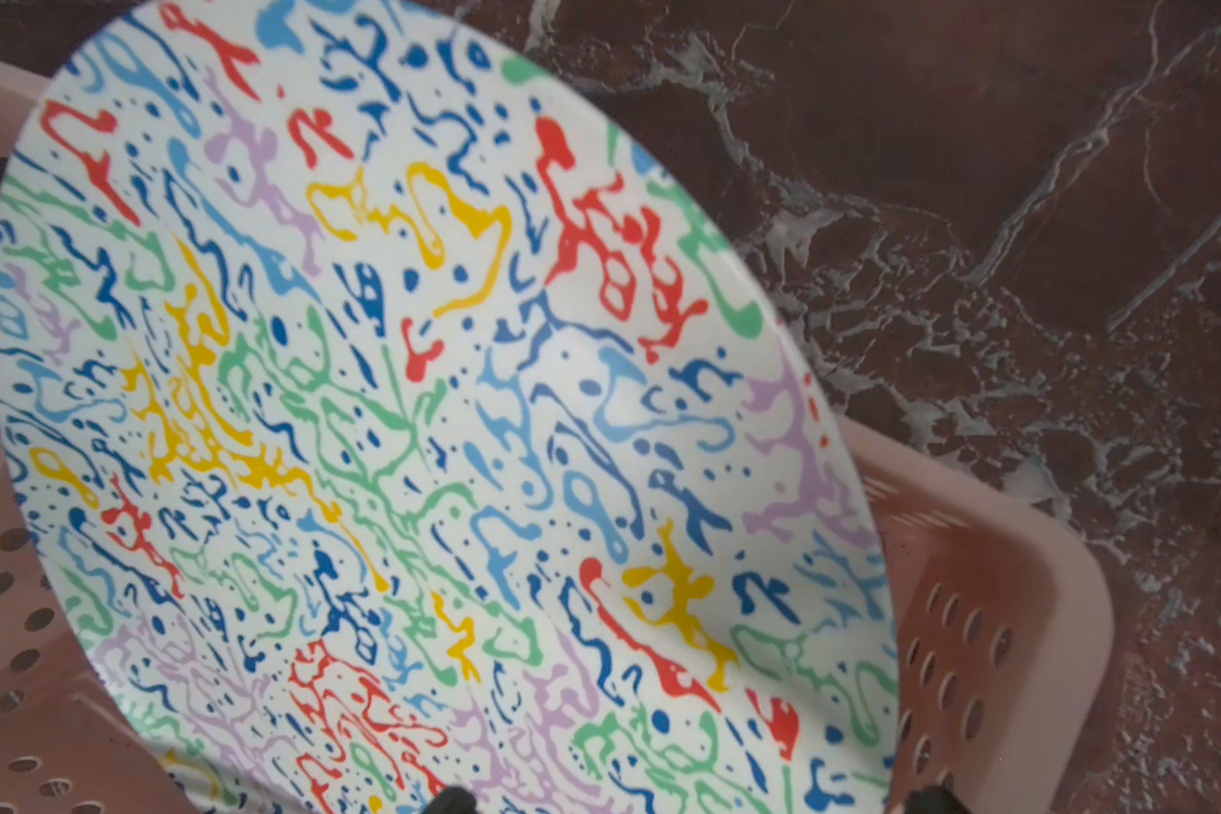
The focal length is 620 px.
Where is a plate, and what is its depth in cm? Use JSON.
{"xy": [431, 439], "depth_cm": 13.5}
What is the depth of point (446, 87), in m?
0.10
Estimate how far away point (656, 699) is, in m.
0.14
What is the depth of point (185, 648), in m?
0.20
